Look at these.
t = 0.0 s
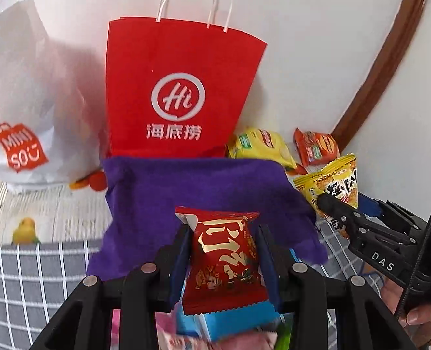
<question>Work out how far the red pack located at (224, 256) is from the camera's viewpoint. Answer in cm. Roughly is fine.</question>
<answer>10 cm</answer>
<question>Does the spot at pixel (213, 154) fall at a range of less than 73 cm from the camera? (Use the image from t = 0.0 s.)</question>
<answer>yes</answer>
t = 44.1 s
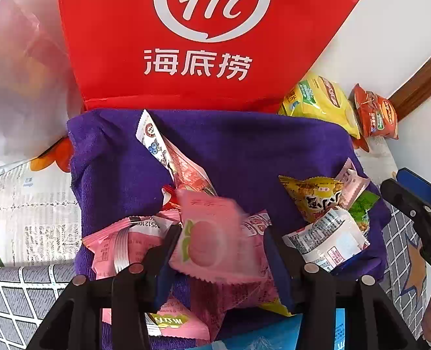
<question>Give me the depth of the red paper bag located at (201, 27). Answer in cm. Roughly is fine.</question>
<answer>12 cm</answer>
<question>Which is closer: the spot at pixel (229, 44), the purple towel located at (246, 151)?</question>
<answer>the spot at pixel (229, 44)</answer>
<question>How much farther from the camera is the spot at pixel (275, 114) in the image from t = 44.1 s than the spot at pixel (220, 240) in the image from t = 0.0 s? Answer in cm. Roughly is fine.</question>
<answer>13 cm</answer>
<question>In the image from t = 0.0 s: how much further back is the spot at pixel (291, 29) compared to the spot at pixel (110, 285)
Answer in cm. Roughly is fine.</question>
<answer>26 cm</answer>
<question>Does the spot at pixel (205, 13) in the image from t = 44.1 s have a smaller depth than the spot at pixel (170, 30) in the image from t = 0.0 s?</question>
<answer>yes</answer>
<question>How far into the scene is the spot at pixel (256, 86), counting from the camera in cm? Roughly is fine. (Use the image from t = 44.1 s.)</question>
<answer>19 cm</answer>
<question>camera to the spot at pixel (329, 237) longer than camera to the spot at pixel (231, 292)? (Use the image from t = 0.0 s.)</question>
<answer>yes</answer>
